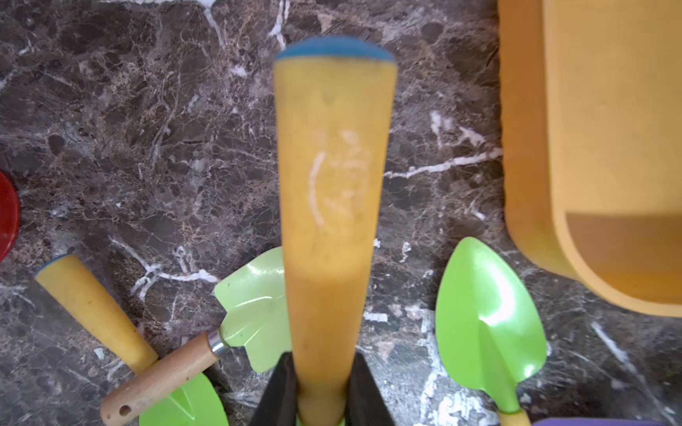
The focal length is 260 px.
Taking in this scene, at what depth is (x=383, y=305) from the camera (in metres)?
0.204

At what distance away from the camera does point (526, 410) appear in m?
0.199

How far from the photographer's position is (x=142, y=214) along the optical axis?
0.210 meters

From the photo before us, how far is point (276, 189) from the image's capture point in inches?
8.27

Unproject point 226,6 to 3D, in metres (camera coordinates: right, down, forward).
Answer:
(-0.099, -0.164, 0.220)

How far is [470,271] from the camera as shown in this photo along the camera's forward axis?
19.4 cm

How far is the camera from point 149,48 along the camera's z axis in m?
0.219

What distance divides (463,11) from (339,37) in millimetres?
98

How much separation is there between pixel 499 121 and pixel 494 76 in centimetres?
3.3

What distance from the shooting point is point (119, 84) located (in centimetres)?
21.7

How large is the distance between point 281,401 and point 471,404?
19.2 centimetres

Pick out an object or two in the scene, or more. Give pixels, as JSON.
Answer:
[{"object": "green-bladed shovel", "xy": [331, 177]}]

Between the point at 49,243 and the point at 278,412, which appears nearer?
the point at 278,412

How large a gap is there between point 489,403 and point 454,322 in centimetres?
6.4

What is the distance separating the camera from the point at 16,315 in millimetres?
207

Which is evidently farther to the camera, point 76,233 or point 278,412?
point 76,233

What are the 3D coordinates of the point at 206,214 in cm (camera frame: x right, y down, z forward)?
(-11.1, 0.2, 21.0)

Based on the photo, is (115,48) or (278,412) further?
(115,48)
